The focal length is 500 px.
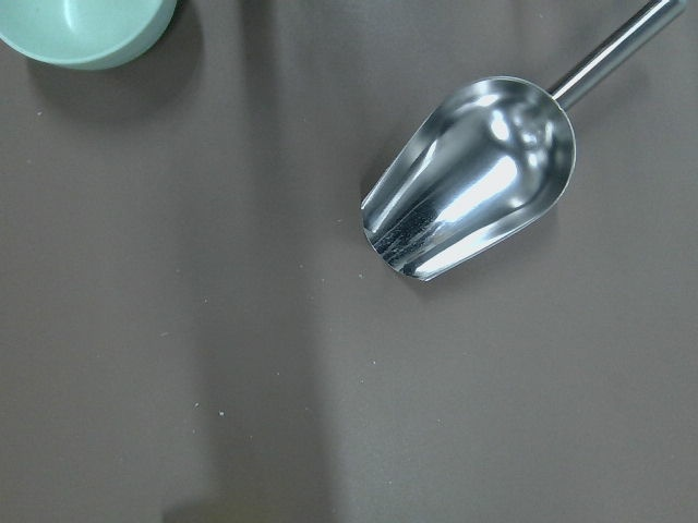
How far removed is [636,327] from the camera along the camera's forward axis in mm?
356

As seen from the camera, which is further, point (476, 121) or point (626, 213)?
point (626, 213)

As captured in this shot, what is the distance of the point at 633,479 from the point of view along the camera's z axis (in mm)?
356

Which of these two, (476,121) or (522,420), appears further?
(522,420)

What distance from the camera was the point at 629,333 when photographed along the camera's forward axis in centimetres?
35.6

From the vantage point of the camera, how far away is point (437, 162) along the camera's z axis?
33.7cm

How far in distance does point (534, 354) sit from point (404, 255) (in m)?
0.118

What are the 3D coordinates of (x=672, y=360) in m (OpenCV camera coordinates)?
(0.227, 0.071, 0.355)

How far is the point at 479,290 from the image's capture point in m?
0.361

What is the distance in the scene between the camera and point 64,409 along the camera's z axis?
37.4 centimetres

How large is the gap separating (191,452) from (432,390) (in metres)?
0.182

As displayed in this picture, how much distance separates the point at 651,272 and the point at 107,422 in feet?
1.340

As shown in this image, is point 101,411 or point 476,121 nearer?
point 476,121

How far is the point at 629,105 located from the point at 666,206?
0.251 feet

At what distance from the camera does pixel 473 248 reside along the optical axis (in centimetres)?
33.7

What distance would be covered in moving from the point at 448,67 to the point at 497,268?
0.149 m

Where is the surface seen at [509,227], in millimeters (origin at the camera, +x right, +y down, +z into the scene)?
(105, -22, 332)

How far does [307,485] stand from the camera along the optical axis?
36.7 centimetres

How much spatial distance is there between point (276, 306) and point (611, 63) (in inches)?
10.69

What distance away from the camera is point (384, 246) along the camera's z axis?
35.4 cm

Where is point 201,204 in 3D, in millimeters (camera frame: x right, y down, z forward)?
(-110, -41, 371)
